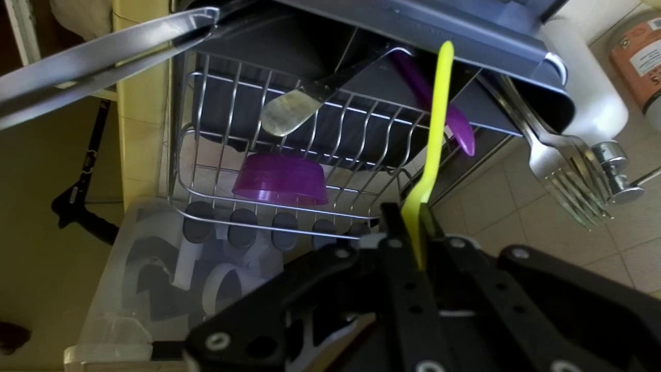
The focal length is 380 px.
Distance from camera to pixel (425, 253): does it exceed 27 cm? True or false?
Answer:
false
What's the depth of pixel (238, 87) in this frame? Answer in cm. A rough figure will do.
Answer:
around 40 cm
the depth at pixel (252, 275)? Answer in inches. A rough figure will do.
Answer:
around 26 in
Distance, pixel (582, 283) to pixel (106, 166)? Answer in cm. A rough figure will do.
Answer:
around 103 cm
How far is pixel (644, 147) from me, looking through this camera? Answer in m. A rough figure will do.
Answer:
around 0.42 m
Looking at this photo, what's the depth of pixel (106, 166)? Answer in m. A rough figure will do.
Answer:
around 0.92 m
